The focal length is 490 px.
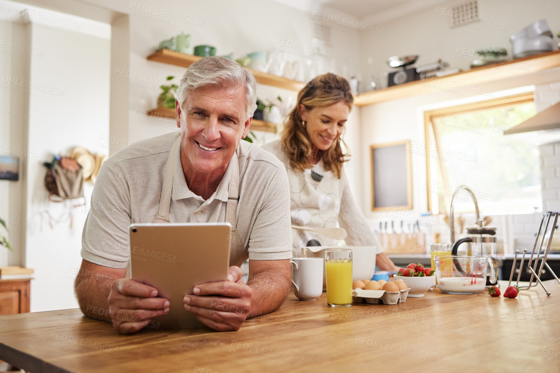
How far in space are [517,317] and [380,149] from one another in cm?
397

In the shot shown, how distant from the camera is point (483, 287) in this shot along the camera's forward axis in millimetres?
1649

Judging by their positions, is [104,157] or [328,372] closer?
[328,372]

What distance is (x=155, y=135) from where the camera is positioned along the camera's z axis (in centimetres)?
364

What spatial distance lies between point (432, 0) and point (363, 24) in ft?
2.69

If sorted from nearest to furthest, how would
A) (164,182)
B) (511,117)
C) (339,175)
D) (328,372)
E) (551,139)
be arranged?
1. (328,372)
2. (164,182)
3. (339,175)
4. (551,139)
5. (511,117)

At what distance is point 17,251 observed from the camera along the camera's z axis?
183 inches

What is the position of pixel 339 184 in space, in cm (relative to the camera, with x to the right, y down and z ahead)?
(29, -1, 236)

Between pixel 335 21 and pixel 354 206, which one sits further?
pixel 335 21

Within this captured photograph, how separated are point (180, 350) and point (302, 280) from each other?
0.68m

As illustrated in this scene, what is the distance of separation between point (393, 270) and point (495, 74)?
2639 millimetres

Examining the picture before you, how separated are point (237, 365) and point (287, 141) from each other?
1575mm

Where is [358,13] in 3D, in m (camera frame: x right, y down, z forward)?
(0.83, -1.83, 5.16)

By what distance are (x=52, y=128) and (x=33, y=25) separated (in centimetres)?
100

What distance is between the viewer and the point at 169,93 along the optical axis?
3.48 meters

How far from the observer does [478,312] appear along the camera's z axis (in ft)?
4.12

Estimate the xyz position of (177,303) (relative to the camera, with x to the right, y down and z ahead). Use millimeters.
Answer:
(-221, 253, 1053)

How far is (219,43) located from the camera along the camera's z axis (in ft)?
13.2

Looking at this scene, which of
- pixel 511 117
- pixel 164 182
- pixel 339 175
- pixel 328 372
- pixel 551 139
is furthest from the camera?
pixel 511 117

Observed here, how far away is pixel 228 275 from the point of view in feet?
3.78

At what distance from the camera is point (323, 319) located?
116 cm

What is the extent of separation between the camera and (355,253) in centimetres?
163

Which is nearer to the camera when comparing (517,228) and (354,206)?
(354,206)
